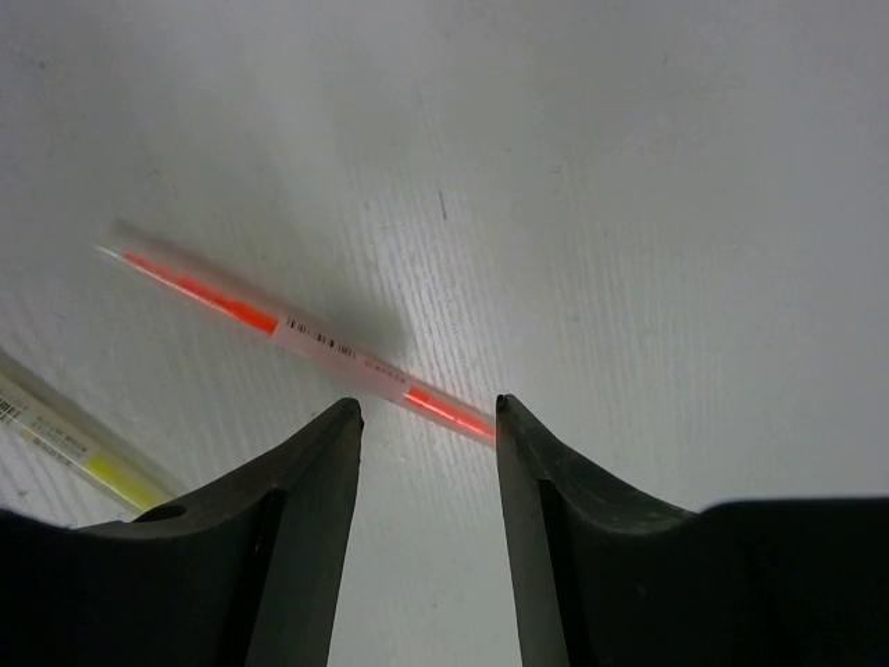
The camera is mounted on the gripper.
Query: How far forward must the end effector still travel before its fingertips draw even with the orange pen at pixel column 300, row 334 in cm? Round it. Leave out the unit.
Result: 3
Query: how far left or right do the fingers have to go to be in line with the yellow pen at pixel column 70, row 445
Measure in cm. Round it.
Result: left by 11
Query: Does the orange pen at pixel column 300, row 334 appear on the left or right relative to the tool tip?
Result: left
